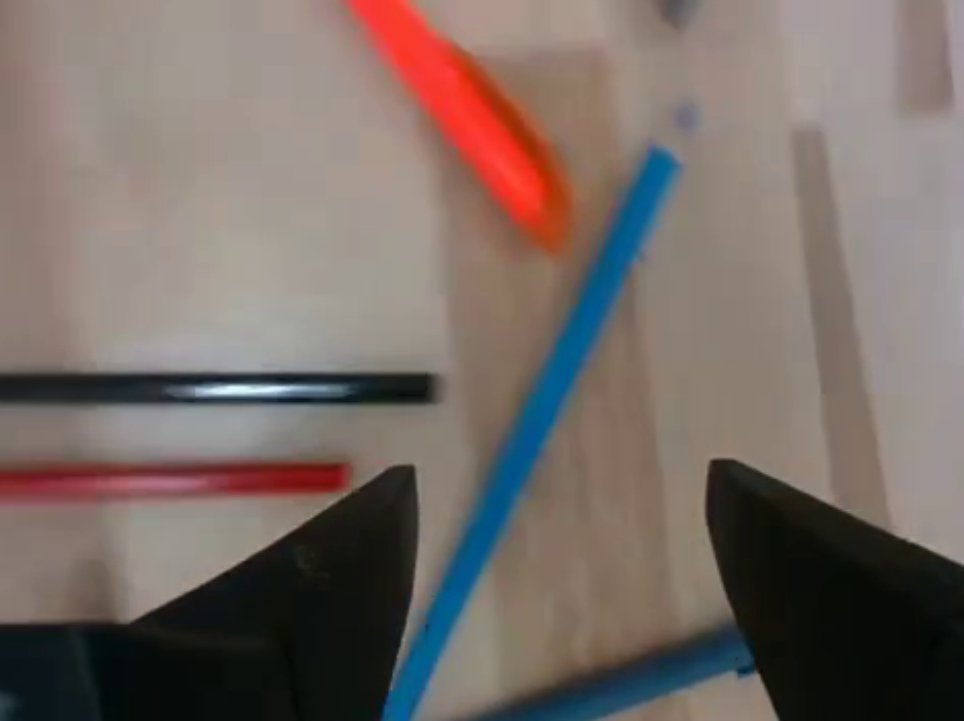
If I wanted my jaws lined up with the orange marker located at [475, 114], how far would I slide sideways (inches)? left by 0.6 inches
How far does the TCP still need to travel forward to reach the level of the black pencil located at [23, 389] (inches)? 1.7 inches
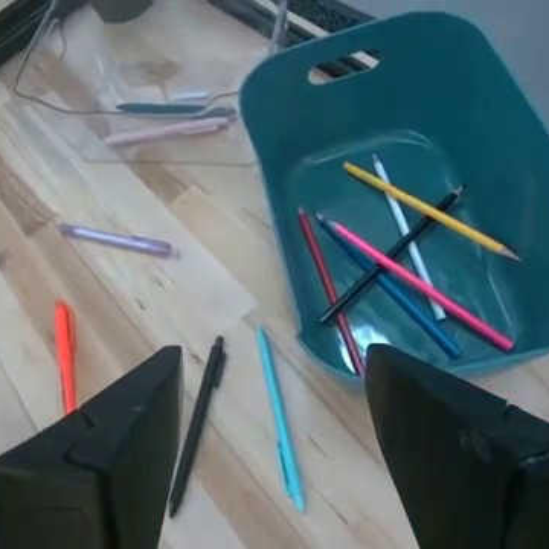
If I wanted my jaws lined up with the black pencil located at [217, 356], how far would I slide sideways (inches)? left by 0.7 inches
How far does the TCP still need to travel forward to reach the level of the yellow pen (inches)? 14.2 inches
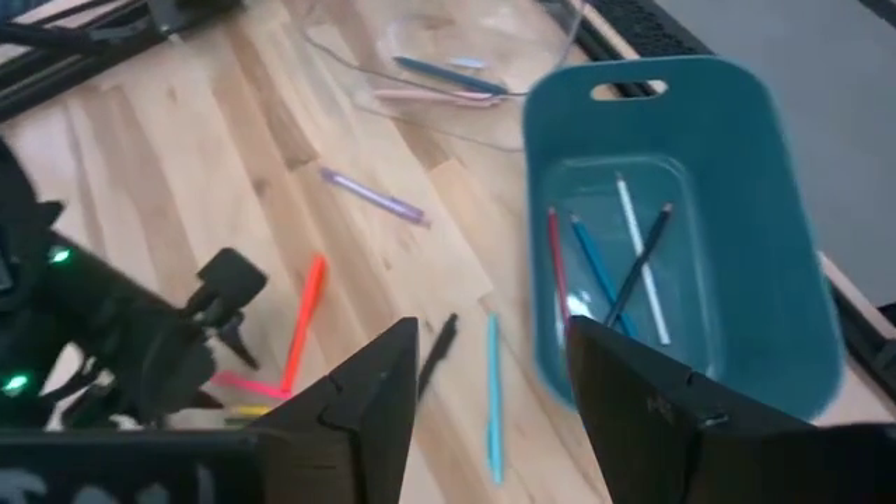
If I wanted my jaws lined up with the purple pen located at [389, 203], how far would I slide sideways (inches)? left by 2.9 inches
How far does the TCP still need to travel forward to reach the level of the teal bin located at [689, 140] (inches)? 13.1 inches
